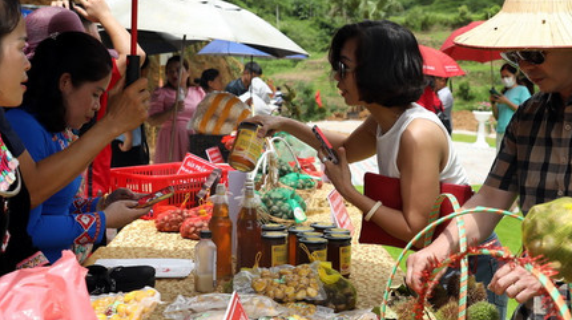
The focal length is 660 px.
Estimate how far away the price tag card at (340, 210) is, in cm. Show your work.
Edges: (335, 188), (352, 231)
True size: about 22.0 cm
Size in the image = sqrt((352 - 335)^2 + (231 - 188)^2) = 46 px
Distance = focal length * true size / size in the image = 660 * 22.0 / 46 = 315.7 cm
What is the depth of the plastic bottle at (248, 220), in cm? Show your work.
Edges: (247, 180), (248, 268)
True size: about 36.7 cm
Size in the image = sqrt((248 - 247)^2 + (268 - 180)^2) = 88 px
Distance = focal length * true size / size in the image = 660 * 36.7 / 88 = 275.3 cm
